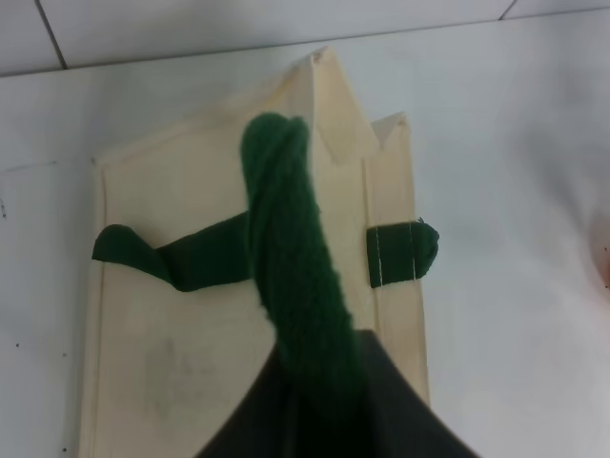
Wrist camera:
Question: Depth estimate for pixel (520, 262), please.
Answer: Approximately 0.511 meters.

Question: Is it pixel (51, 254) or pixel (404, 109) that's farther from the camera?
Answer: Pixel (404, 109).

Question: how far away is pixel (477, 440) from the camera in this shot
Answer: Approximately 0.476 meters.

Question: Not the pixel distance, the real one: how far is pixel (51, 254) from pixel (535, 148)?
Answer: Approximately 0.423 meters.

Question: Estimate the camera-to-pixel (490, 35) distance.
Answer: Approximately 0.547 meters.

